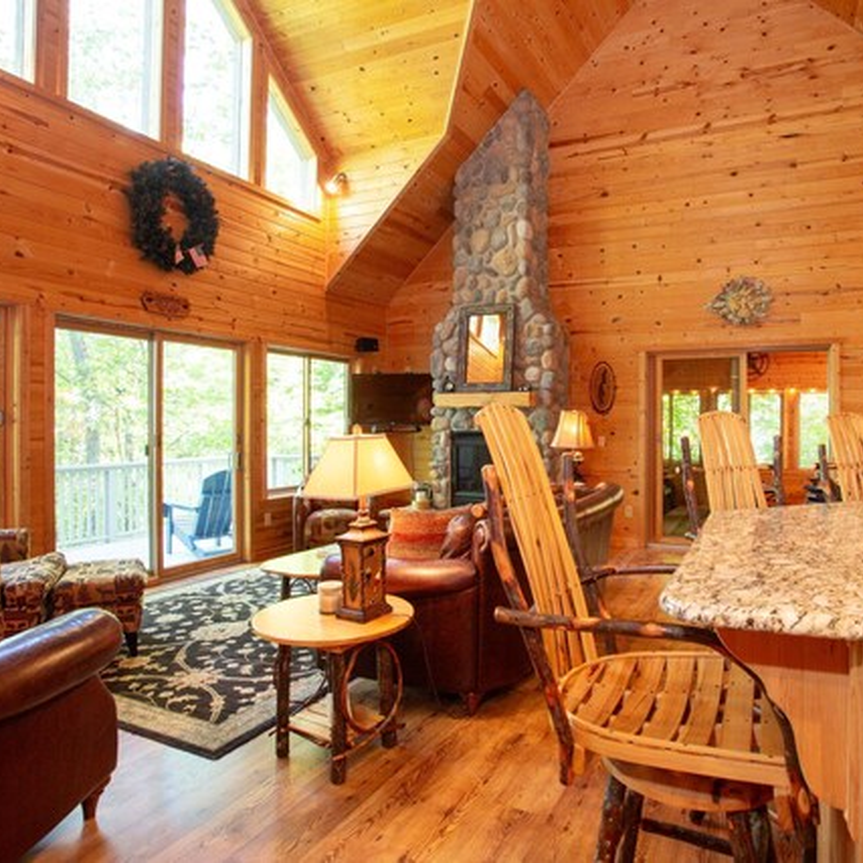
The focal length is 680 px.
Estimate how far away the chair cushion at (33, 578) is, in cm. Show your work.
Opposite edges: (0, 585), (66, 568)
Real size: about 35.7 cm
Apparent size = sqrt((66 - 0)^2 + (585 - 568)^2) = 68 px
Distance = focal length * real size / apparent size = 680 * 35.7 / 68 = 357.0 cm
